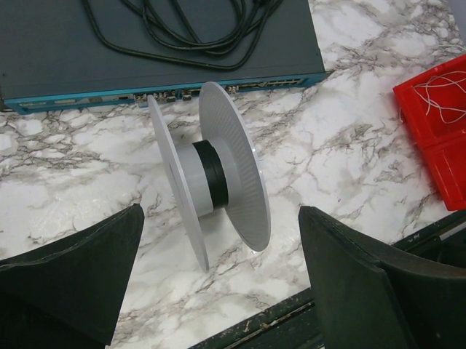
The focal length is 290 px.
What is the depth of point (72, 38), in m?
0.364
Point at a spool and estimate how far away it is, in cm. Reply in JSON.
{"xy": [214, 174], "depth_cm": 28.9}
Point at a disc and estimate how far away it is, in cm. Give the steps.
Pixel: (220, 118)
Opposite edges: (209, 82), (262, 249)
Size in pixels = √((262 - 209)² + (249 - 82)²) = 175 px
Real size ≈ 17.8 cm
Distance = focal length × real size / size in pixels = 290 × 17.8 / 175 = 29.5 cm
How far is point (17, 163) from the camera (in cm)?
37.0
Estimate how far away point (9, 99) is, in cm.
33.8
